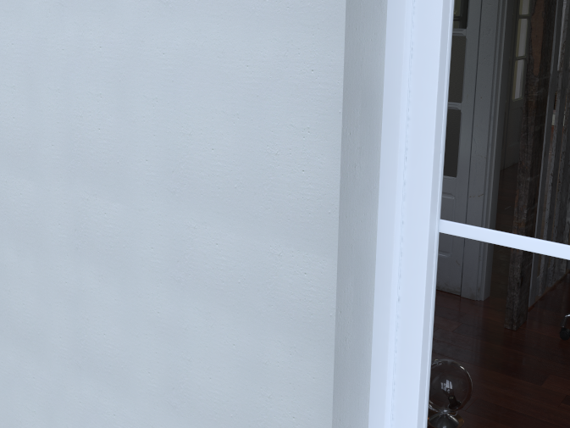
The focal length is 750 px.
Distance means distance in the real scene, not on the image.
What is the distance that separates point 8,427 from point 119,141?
1189mm

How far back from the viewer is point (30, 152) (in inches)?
83.9

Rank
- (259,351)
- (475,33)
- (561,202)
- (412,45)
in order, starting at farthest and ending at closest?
(561,202), (475,33), (259,351), (412,45)

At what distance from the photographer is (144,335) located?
1993 millimetres

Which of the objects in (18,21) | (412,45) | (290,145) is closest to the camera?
(412,45)

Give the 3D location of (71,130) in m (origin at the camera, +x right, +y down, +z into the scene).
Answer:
(-0.57, -0.22, 2.00)

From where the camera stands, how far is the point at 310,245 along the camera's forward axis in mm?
1593

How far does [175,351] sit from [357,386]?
70 centimetres

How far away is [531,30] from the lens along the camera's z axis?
3.75m

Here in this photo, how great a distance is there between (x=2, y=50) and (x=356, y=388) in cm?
142

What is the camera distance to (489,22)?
4.14 m

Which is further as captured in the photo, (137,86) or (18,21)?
(18,21)

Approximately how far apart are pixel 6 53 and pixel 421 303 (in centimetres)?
143

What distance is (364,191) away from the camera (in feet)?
4.14

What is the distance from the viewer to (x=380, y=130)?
127 cm

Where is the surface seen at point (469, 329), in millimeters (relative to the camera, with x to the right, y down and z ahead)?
(1025, 637, 4201)

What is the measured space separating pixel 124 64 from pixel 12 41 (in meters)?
0.46

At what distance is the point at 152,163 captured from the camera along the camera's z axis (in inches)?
72.2

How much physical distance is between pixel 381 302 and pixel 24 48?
1.28m

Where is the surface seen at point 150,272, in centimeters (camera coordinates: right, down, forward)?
(-34, 15, 193)

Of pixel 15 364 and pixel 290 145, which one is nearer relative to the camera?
pixel 290 145

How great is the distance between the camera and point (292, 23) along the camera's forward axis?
4.91 ft

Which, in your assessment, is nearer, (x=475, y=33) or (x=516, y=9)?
(x=475, y=33)
